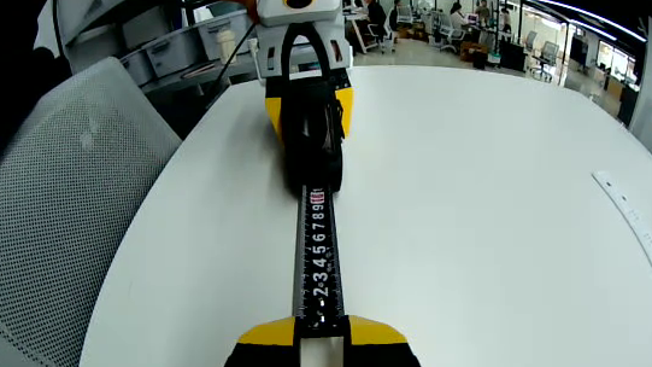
Prompt: What does the numbered blade at (x=318, y=283) measure across? Answer in a sentence.
Response: The width of the numbered blade at (x=318, y=283) is 1.0 inches.

Prompt: What's the z-distance of the numbered blade at (x=318, y=283) from the camera? Answer in a sentence.
Response: The z-distance from the camera to the numbered blade at (x=318, y=283) is 5.5 inches.

